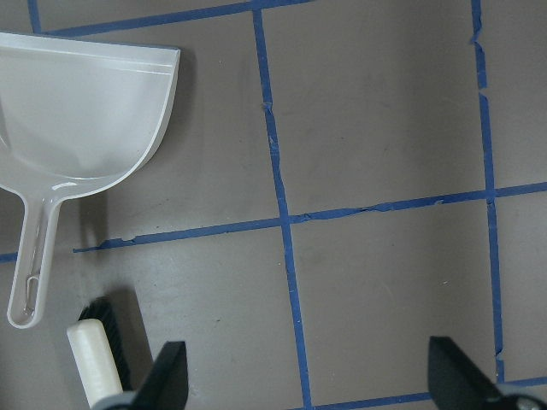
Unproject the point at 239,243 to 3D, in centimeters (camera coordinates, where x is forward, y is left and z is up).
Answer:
(45.7, 4.1, -4.5)

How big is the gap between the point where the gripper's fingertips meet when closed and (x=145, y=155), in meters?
0.30

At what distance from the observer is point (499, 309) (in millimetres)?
464

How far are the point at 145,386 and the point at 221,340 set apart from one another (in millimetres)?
375

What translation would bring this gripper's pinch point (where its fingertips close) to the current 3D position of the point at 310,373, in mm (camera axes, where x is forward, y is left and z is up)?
(316, -31, -145)

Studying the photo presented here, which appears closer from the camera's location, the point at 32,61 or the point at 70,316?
the point at 32,61

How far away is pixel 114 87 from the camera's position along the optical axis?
0.44 m

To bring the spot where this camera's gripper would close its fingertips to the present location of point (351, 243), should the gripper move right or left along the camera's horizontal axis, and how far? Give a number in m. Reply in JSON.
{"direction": "right", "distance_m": 0.076}

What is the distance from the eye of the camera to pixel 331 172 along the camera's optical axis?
1.459 feet

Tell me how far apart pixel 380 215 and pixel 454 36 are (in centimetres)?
20.8

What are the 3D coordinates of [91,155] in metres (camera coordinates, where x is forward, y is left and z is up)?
(0.447, 0.206, 0.055)

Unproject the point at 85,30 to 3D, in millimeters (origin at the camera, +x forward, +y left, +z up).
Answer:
(431, 207, 190)

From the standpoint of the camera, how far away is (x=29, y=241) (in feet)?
1.27

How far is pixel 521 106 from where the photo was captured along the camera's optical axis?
0.43 m

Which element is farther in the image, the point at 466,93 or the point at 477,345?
the point at 477,345

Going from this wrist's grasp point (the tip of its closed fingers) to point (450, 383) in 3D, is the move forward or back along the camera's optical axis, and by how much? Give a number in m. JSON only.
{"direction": "back", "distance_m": 0.034}

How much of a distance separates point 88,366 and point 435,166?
432mm

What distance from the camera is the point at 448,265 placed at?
45.7 cm

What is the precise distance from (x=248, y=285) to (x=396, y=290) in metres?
0.17

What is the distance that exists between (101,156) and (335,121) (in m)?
0.27

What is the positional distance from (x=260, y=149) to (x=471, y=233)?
25.8 cm

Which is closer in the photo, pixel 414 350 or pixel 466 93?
pixel 466 93

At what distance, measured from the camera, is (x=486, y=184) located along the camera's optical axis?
445 mm

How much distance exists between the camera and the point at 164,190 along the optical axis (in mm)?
451

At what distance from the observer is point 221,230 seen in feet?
1.49
